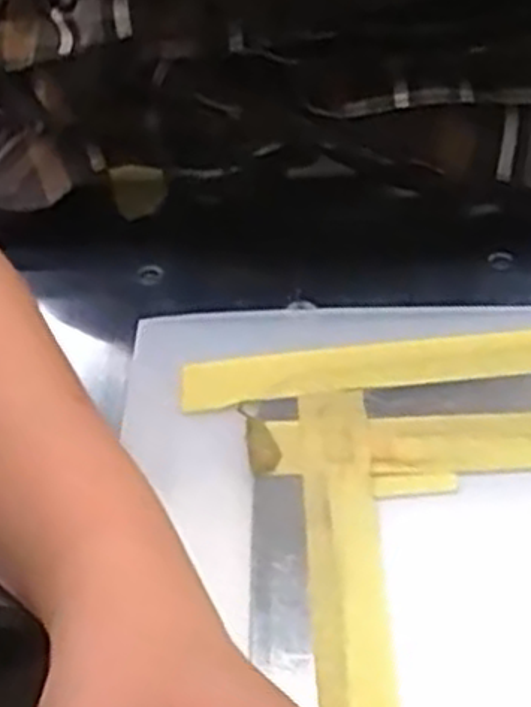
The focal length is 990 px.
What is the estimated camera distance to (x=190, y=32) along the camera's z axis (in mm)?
389

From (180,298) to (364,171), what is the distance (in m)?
0.124

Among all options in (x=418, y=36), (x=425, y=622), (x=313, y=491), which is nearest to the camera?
(x=425, y=622)

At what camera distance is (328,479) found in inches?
13.26

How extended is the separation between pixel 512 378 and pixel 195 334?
125 millimetres

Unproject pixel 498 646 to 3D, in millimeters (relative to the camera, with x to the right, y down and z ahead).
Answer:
(71, 89, 294)

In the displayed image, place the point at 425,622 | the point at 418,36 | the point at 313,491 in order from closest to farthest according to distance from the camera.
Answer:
1. the point at 425,622
2. the point at 313,491
3. the point at 418,36

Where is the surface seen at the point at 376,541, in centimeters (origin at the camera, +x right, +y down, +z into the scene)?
(3.7, 6.2, 32.3)

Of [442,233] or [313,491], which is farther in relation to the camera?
[442,233]

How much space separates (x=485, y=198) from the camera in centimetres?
43.7

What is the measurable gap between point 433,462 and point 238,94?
178mm

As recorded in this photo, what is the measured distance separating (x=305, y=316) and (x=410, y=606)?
0.445 ft

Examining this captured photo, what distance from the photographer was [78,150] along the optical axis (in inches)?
17.42

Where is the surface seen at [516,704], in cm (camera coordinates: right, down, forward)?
(7.3, 10.2, 28.0)

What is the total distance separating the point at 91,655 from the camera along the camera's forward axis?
21.4 cm

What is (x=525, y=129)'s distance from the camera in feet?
1.363

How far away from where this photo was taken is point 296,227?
46.1 cm

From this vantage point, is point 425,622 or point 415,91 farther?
point 415,91

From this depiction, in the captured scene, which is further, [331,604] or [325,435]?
[325,435]

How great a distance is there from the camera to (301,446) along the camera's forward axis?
348 mm

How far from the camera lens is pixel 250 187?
0.477 meters

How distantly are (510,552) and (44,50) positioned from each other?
0.267 meters
